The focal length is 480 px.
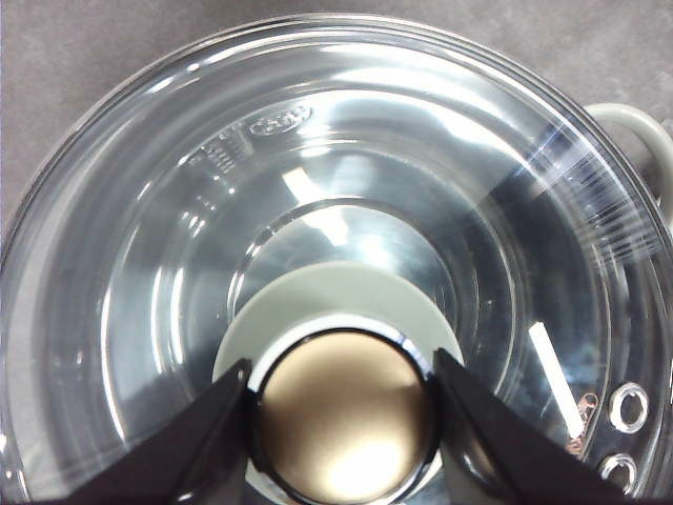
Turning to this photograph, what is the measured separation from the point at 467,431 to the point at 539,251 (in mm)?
157

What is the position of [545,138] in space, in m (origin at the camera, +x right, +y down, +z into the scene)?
(0.073, -0.042, 0.180)

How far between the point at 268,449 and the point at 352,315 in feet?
0.092

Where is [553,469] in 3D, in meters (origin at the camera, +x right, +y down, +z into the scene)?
(0.027, 0.029, 0.064)

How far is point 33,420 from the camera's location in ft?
0.539

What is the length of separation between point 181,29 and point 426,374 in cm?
30.5

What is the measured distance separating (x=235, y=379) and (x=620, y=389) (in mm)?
162

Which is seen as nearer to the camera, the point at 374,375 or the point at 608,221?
the point at 374,375

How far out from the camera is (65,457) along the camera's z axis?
0.558ft

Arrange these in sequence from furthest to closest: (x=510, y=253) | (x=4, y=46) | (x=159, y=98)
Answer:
(x=4, y=46) → (x=510, y=253) → (x=159, y=98)

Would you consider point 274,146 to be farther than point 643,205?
Yes

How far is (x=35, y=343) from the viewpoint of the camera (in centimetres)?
16.6

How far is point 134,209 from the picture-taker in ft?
0.610

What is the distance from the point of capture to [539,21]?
32.9 cm

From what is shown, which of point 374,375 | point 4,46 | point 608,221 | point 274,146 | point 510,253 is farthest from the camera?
point 4,46

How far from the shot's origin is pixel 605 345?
7.62 inches

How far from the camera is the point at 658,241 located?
0.570 ft

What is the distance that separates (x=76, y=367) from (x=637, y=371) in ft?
0.695

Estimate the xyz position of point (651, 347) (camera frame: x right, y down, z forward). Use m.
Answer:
(0.114, 0.036, 0.181)

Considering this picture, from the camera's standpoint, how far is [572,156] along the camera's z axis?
17.8cm

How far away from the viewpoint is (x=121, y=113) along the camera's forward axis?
0.156 metres

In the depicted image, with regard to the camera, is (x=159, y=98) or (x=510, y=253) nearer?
(x=159, y=98)

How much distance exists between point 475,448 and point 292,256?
19.3cm
